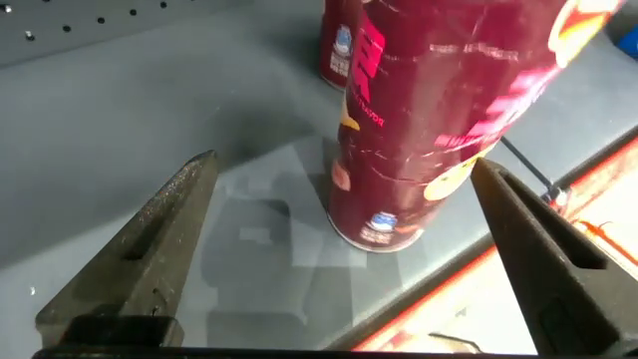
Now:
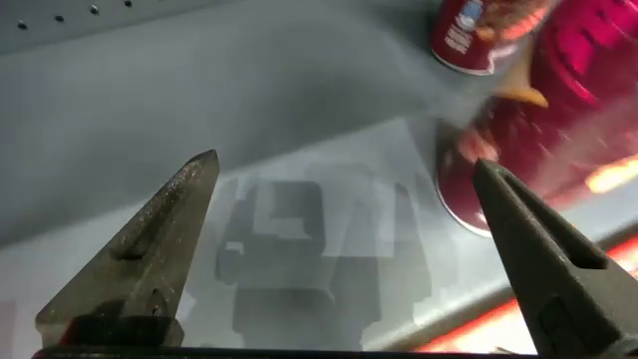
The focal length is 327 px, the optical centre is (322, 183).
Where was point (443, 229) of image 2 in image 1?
[332, 250]
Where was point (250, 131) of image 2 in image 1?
[137, 171]
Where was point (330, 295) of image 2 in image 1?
[221, 332]
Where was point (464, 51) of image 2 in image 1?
[346, 75]
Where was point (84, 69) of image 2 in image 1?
out of view
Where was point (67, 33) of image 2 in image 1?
out of view
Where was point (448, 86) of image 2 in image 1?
[337, 108]
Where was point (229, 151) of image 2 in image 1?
[114, 194]
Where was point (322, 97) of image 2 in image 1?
[212, 129]
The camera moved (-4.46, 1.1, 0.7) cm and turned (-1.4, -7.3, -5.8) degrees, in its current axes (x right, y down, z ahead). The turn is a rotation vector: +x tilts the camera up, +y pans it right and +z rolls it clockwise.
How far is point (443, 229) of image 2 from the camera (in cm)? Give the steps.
Match in image 1: (332, 250)
Lens distortion: small
Without the rotation = (332, 250) rotated by (1.4, 7.3, 5.8) degrees = (367, 245)
Shift in x = 367 - 443 = -76 px
Pixels from centre = 367 - 322 = 45 px
Depth = (focal length * move right - pixels from centre * move ahead) / shift = (327 * (-4.46) - 45 * 0.7) / (-76) = (-1458.42 - 31.5) / (-76) = -1489.92 / (-76) = 19.6 cm
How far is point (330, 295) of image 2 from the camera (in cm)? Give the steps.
Match in image 1: (221, 332)
Lens distortion: small
Without the rotation = (221, 332) rotated by (1.4, 7.3, 5.8) degrees = (253, 309)
Shift in x = 253 - 330 = -77 px
Pixels from centre = 253 - 322 = -69 px
Depth = (focal length * move right - pixels from centre * move ahead) / shift = (327 * (-4.46) - (-69) * 0.7) / (-77) = (-1458.42 - (-48.3)) / (-77) = -1410.12 / (-77) = 18.3 cm
